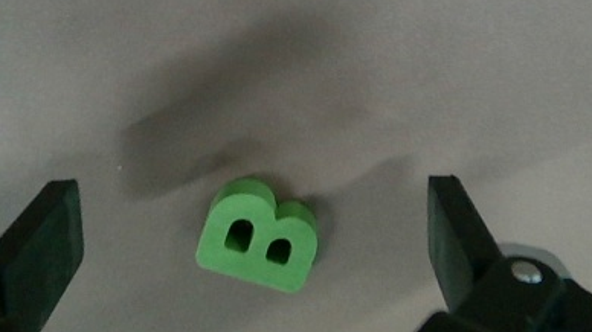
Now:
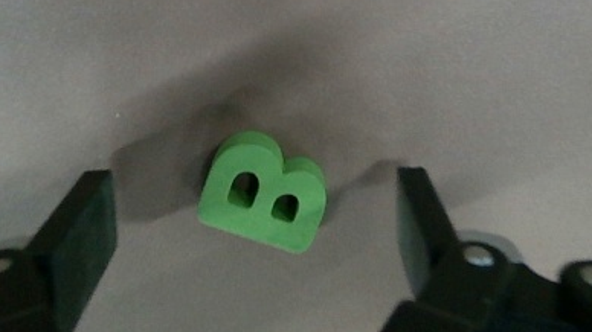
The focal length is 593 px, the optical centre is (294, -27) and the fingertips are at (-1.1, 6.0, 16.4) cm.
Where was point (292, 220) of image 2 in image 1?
[285, 262]
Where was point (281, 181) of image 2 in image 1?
[274, 227]
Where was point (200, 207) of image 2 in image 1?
[199, 248]
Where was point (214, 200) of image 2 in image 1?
[212, 245]
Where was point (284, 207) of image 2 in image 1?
[278, 251]
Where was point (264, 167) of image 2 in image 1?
[259, 215]
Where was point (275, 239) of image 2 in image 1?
[270, 280]
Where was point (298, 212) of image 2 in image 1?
[291, 255]
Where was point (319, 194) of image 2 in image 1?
[311, 238]
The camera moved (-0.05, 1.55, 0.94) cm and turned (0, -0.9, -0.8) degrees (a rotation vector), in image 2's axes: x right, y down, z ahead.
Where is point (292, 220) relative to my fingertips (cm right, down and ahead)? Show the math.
In image 1: (285, 262)
Lens distortion: small
Without the rotation = (285, 262) rotated by (0, 0.9, 0.8) degrees = (290, 262)
Disparity in y = 262 - 220 = 42 px
Pixels from centre = 262 - (-27) = 289 px
Depth = (focal length * move down - pixels from centre * move ahead) / disparity = (593 * 1.55 - 289 * 0.94) / 42 = (919.15 - 271.66) / 42 = 647.49 / 42 = 15.4 cm
Right of the camera = (x - centre x) * depth / focal length = (292 - 294) * 15.4 / 593 = -0.1 cm
Down from the camera = (y - centre y) * depth / focal length = (220 - (-27)) * 15.4 / 593 = 6.4 cm
Offset = (right, down, depth) - fingertips = (-0.1, 6.4, 15.4) - (-1.1, 6.0, 16.4) = (1.0, 0.4, -1.0) cm
If I closed now, would that point be between the fingertips? yes
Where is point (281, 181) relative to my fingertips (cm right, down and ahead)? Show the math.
In image 1: (274, 227)
Lens distortion: small
Without the rotation = (274, 227) rotated by (0, 0.9, 0.8) degrees = (280, 227)
Disparity in y = 227 - 181 = 46 px
Pixels from centre = 227 - (-27) = 254 px
Depth = (focal length * move down - pixels from centre * move ahead) / disparity = (593 * 1.55 - 254 * 0.94) / 46 = (919.15 - 238.76) / 46 = 680.39 / 46 = 14.8 cm
Right of the camera = (x - centre x) * depth / focal length = (281 - 294) * 14.8 / 593 = -0.3 cm
Down from the camera = (y - centre y) * depth / focal length = (181 - (-27)) * 14.8 / 593 = 5.2 cm
Offset = (right, down, depth) - fingertips = (-0.3, 5.2, 14.8) - (-1.1, 6.0, 16.4) = (0.8, -0.8, -1.6) cm
If I closed now, would that point be between the fingertips? yes
